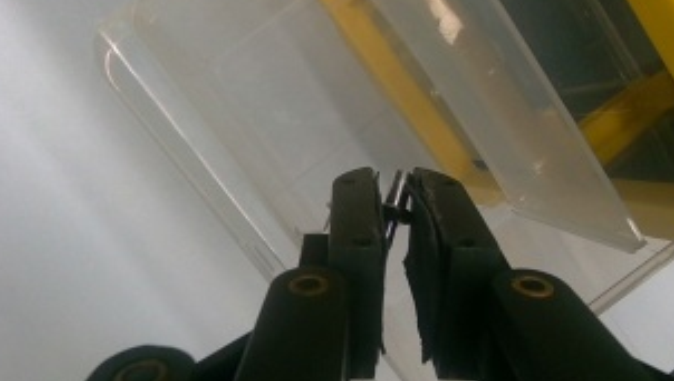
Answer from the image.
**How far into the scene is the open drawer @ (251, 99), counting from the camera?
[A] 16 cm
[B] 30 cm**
[B]

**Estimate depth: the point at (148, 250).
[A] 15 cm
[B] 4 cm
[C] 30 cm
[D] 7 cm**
[C]

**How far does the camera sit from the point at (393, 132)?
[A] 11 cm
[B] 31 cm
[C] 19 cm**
[B]

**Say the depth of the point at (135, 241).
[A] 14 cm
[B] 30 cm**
[B]

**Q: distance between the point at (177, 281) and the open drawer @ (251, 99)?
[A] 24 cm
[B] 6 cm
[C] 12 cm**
[C]

